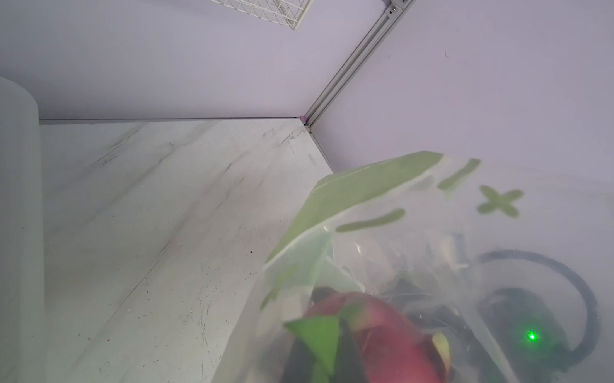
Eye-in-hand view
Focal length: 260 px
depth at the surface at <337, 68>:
707 millimetres.
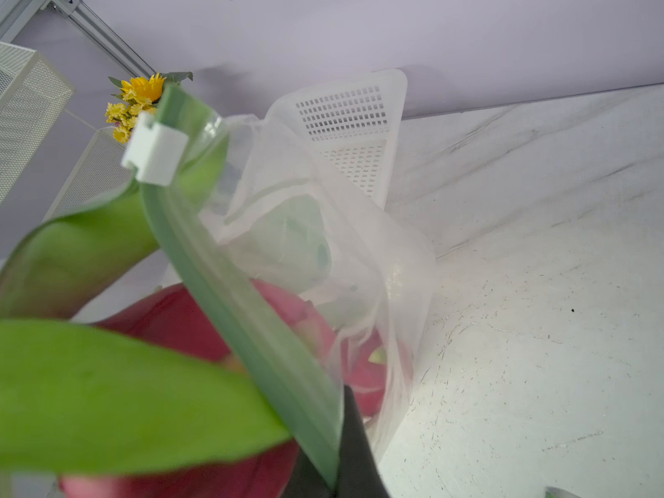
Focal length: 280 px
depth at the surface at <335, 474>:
62 millimetres.
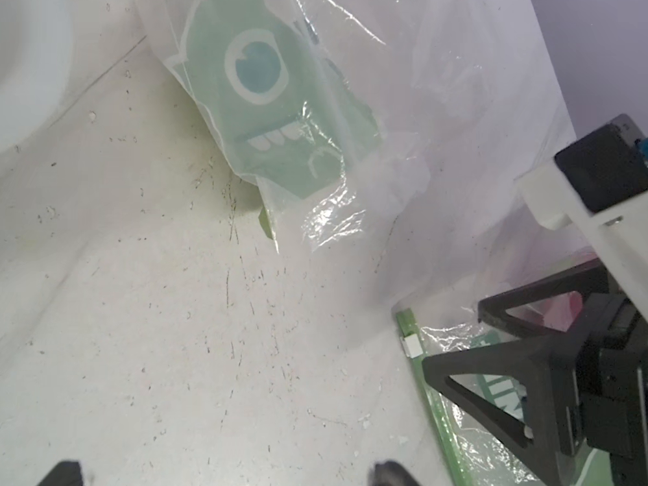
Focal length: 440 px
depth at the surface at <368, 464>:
302 millimetres.
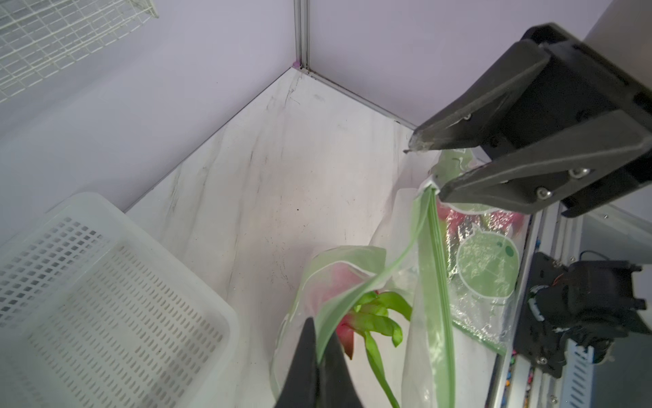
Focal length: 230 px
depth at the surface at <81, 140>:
368 millimetres.
